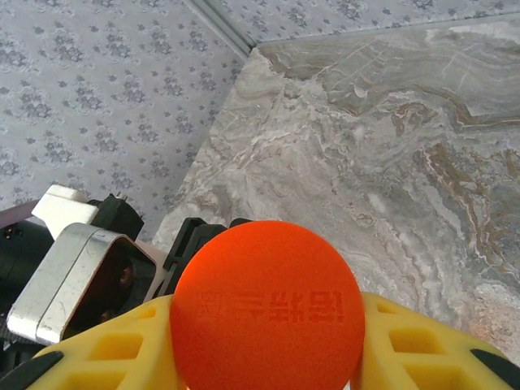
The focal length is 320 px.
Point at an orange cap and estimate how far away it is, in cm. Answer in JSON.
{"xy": [268, 313], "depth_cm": 7.6}
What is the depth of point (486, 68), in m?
0.36
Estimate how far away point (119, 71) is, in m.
0.62
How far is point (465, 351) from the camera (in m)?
0.06
